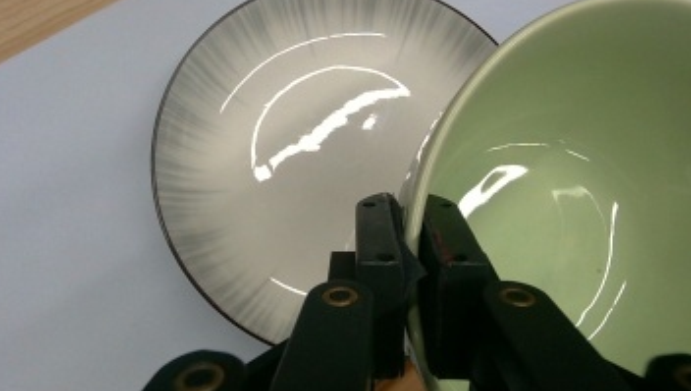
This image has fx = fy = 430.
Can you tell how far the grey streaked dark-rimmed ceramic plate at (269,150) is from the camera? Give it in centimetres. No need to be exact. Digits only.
21
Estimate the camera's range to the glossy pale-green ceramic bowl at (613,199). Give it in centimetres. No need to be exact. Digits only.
17
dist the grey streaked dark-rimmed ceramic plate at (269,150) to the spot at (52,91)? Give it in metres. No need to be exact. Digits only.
0.11
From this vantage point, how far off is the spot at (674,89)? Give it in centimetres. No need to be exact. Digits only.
13
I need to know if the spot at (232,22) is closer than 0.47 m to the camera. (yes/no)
yes
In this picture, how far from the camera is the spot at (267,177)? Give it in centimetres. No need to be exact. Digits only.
21
